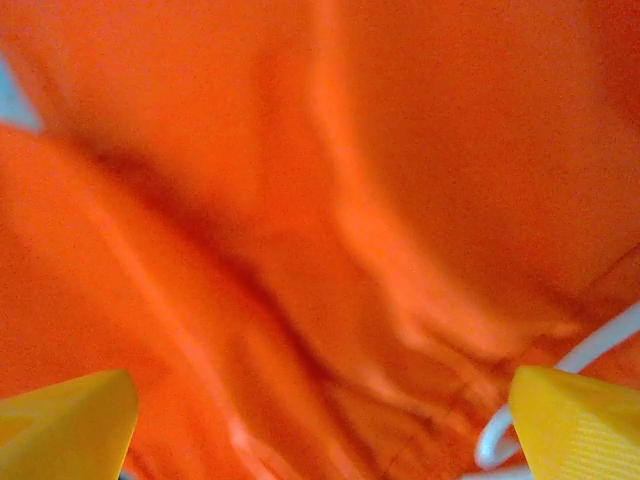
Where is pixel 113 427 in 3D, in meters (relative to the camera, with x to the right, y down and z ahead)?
(-0.044, 0.041, 0.085)

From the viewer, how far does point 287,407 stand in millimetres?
179

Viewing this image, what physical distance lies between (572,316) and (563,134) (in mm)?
56

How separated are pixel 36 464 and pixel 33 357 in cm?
21.3

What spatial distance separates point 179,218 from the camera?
0.696ft

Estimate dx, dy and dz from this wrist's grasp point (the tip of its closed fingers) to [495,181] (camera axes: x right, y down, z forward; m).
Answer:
(0.057, -0.054, 0.034)

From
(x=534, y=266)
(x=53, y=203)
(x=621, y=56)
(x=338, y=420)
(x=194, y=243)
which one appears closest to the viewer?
(x=621, y=56)

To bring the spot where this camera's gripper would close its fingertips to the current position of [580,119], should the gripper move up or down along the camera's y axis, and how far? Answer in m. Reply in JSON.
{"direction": "up", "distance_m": 0.070}

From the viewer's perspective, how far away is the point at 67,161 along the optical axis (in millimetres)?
225

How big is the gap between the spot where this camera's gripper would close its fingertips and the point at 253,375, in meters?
0.10

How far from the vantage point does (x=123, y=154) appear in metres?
0.24

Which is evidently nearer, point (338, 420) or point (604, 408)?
point (604, 408)

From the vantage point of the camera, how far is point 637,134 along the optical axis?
0.11m

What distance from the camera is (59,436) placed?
6.8 centimetres

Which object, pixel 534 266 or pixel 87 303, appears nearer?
pixel 534 266

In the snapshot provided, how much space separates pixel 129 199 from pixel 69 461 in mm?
164

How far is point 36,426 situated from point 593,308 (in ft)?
0.47

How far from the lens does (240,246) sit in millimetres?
199

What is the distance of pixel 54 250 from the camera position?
9.24 inches

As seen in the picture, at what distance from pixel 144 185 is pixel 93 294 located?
7.3cm

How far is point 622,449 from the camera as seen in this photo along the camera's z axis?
6.0 centimetres

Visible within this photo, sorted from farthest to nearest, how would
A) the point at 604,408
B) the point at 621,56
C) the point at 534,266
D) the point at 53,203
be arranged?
1. the point at 53,203
2. the point at 534,266
3. the point at 621,56
4. the point at 604,408

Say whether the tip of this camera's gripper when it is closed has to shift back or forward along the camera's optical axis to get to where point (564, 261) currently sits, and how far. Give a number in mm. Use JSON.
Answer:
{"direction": "forward", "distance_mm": 30}

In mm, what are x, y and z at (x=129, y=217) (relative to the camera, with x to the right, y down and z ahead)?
(-98, -13, 206)

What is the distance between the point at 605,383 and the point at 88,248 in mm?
243

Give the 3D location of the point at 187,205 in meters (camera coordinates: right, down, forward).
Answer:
(-0.070, -0.020, 0.216)

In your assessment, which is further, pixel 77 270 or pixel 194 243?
pixel 77 270
